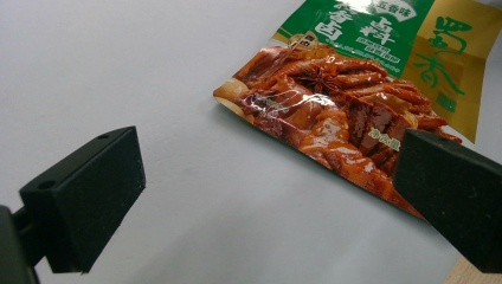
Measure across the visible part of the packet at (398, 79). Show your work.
True span ≈ 16.0 cm
Edges: (289, 16), (476, 125)
Apparent span = √((476 − 289)² + (125 − 16)²) = 216 px
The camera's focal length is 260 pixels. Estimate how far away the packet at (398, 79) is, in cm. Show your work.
Depth = focal length × true span / apparent span = 260 × 16.0 / 216 = 19.3 cm
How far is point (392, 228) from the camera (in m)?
0.135
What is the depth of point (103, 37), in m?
0.222
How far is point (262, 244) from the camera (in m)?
0.127
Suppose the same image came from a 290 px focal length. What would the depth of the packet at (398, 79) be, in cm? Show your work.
Depth = focal length × true span / apparent span = 290 × 16.0 / 216 = 21.5 cm
